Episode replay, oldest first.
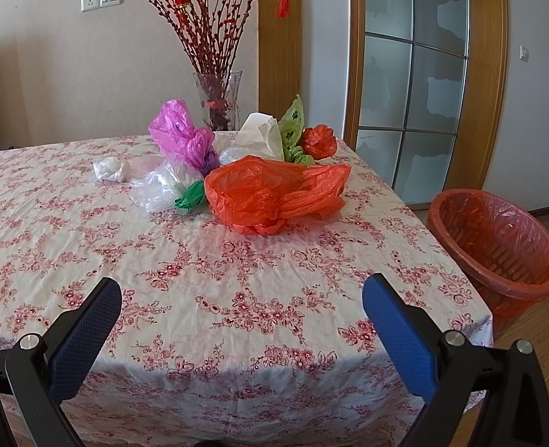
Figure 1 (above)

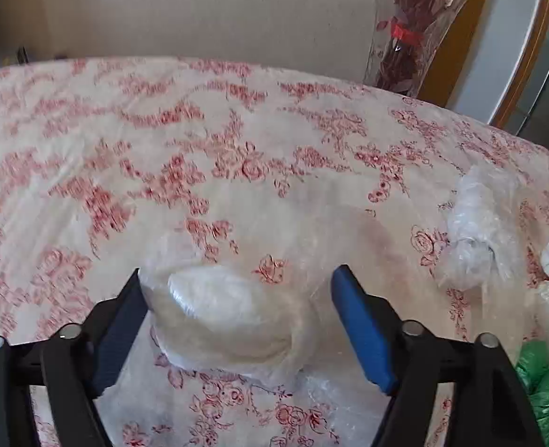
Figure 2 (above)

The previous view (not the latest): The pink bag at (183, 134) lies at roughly 16.0 in from the camera.
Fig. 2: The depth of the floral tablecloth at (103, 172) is 6.4 in.
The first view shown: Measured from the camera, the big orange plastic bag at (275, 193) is 13.1 in away.
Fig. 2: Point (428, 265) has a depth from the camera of 6.2 in.
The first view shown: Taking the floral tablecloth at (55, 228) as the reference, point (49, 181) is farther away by 4.4 in.
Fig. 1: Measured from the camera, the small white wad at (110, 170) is 16.6 in away.
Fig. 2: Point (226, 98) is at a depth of 9.0 in.
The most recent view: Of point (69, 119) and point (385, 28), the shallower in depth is point (69, 119).
